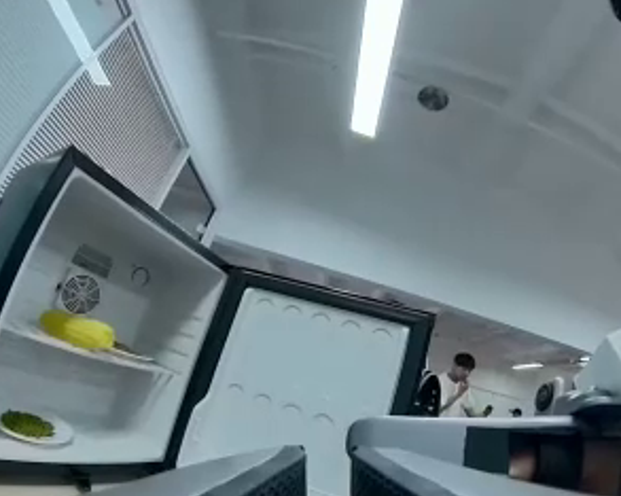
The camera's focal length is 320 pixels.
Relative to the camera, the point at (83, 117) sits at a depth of 1.41 metres.
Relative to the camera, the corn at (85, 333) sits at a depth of 0.44 metres.
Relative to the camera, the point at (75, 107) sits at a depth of 1.33 metres.
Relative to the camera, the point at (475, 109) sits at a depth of 2.12 metres.
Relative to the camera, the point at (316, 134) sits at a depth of 2.91 metres.
